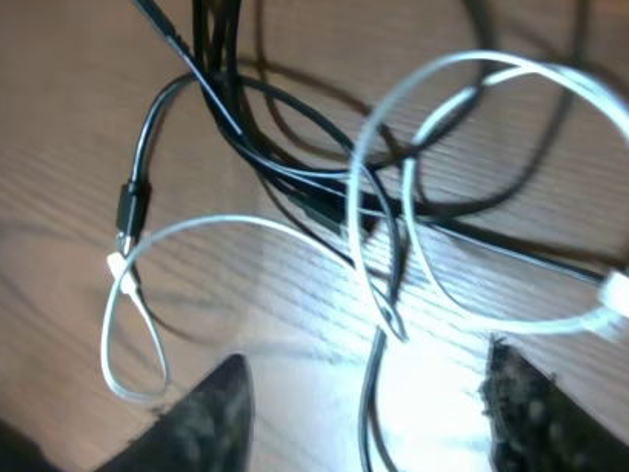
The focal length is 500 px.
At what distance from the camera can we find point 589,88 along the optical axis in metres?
0.177

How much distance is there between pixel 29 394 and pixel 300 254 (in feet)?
0.890

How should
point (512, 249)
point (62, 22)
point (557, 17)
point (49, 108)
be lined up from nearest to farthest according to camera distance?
point (557, 17) < point (512, 249) < point (62, 22) < point (49, 108)

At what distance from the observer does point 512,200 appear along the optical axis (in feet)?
0.657

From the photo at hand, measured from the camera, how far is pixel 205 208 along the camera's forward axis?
0.273m

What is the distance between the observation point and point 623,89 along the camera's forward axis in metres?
0.173

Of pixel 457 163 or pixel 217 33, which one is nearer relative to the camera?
pixel 457 163

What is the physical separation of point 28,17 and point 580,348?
0.337 meters

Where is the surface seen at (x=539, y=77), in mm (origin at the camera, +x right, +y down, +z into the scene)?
(87, -61, 184)

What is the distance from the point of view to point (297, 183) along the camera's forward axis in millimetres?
241

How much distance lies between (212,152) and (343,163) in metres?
0.073

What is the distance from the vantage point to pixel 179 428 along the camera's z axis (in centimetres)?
7.0

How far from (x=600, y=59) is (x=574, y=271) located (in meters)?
0.083

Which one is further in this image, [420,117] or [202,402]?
[420,117]

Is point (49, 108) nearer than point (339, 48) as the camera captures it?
No

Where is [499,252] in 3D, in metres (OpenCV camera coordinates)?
(0.079, 0.007, 0.209)

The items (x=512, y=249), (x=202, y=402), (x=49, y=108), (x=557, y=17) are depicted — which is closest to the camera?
(x=202, y=402)

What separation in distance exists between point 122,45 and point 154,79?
0.087 ft

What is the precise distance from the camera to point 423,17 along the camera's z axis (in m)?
0.198

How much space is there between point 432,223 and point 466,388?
81 millimetres

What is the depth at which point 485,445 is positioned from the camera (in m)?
0.234

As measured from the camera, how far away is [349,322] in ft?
0.823

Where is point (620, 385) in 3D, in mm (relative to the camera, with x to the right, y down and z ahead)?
(129, 63, 199)
